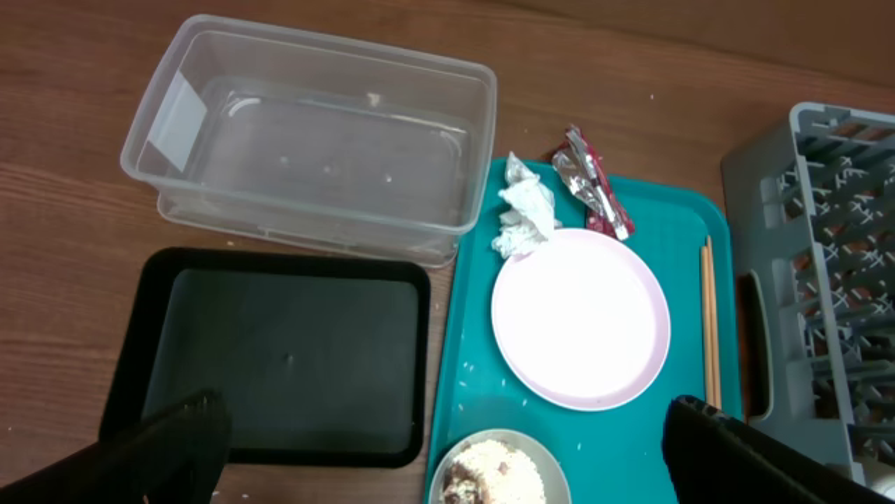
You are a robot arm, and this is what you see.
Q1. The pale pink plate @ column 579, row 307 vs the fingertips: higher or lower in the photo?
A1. higher

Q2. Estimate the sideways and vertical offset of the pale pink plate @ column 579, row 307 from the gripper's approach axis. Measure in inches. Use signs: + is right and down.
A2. (5.4, 7.5)

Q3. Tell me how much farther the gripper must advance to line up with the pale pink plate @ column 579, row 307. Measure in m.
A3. 0.336

